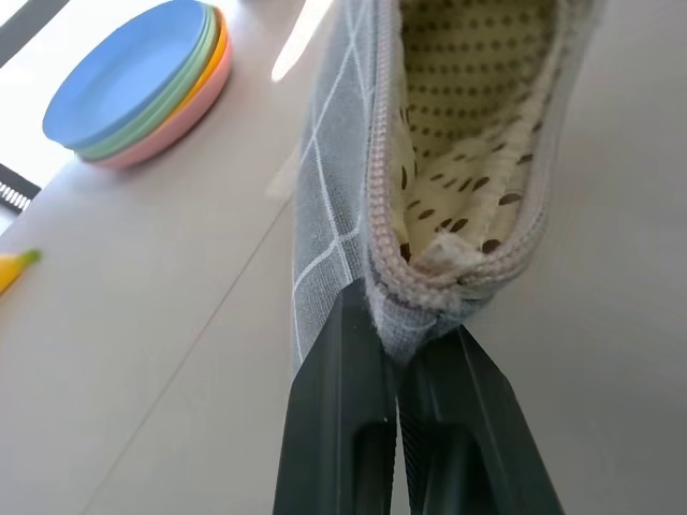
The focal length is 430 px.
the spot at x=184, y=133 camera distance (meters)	0.43
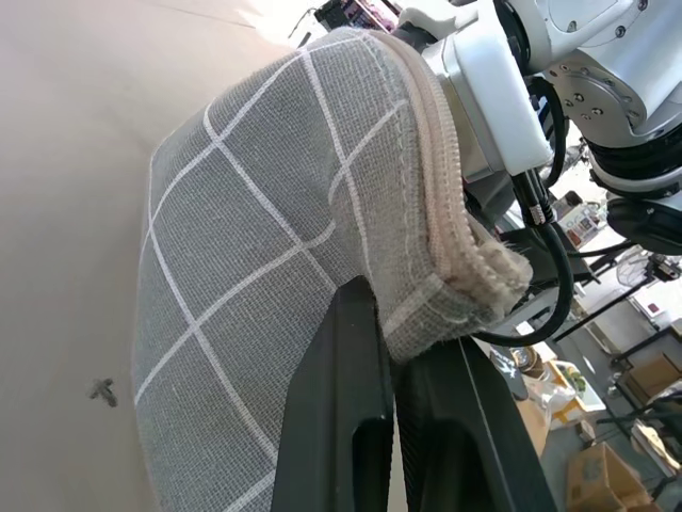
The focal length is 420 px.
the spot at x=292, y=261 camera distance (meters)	0.11
